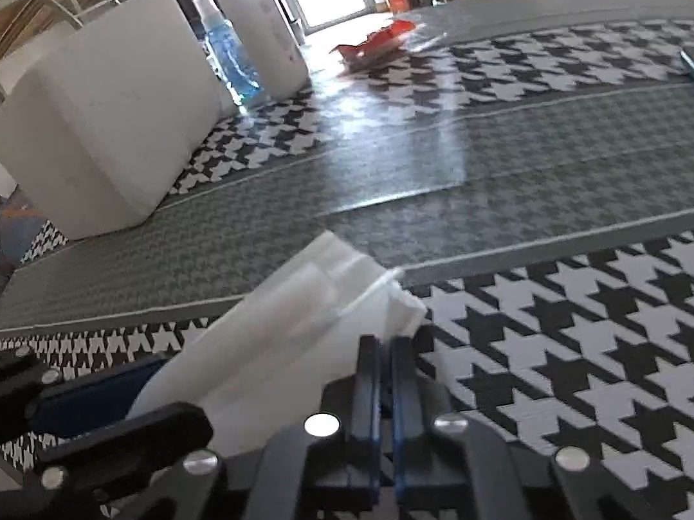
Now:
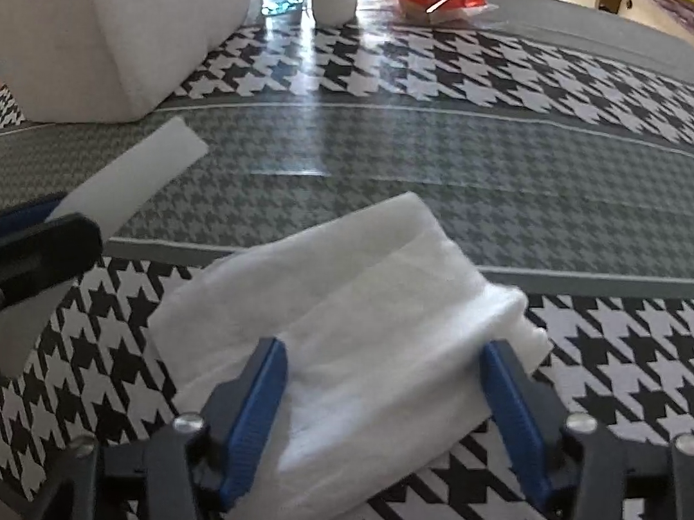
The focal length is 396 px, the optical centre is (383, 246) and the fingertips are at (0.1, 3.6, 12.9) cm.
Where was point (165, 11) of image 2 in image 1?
[140, 132]
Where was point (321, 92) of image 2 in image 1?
[272, 160]
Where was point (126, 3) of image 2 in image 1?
[106, 136]
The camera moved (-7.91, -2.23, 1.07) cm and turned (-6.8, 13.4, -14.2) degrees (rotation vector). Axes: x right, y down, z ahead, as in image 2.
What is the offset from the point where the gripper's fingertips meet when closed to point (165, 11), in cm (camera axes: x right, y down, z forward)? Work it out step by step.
Match in image 1: (140, 132)
Lens distortion: large, but it has little effect on this depth
Corrected for the turn = (140, 132) rotated by (6.8, -13.4, 14.2) degrees = (23, -35)
Disparity in x = 23 - 165 = -142 px
Pixels from centre = 23 - 383 = -360 px
Depth = (focal length * move right - pixels from centre * move ahead) / disparity = (396 * (-7.91) - (-360) * 1.07) / (-142) = (-3132.36 - (-385.2)) / (-142) = -2747.16 / (-142) = 19.3 cm
Right of the camera ≈ -14.1 cm
Down from the camera ≈ -15.3 cm
From the fingertips = (right, down, depth) - fingertips = (-14.1, -15.3, 19.3) - (0.1, 3.6, 12.9) = (-14.2, -18.9, 6.4) cm
Would the fingertips close on that exact spot? no
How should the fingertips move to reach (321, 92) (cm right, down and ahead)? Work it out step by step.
Match in image 1: (272, 160)
Lens distortion: small
Corrected for the turn = (272, 160) rotated by (6.8, -13.4, 14.2) degrees = (192, 58)
Disparity in x = 192 - 321 = -129 px
Pixels from centre = 192 - 383 = -191 px
Depth = (focal length * move right - pixels from centre * move ahead) / disparity = (396 * (-7.91) - (-191) * 1.07) / (-129) = (-3132.36 - (-204.37)) / (-129) = -2927.99 / (-129) = 22.7 cm
Right of the camera ≈ -3.8 cm
Down from the camera ≈ -9.5 cm
From the fingertips = (right, down, depth) - fingertips = (-3.8, -9.5, 22.7) - (0.1, 3.6, 12.9) = (-3.9, -13.1, 9.8) cm
Would the fingertips close on that exact spot? no
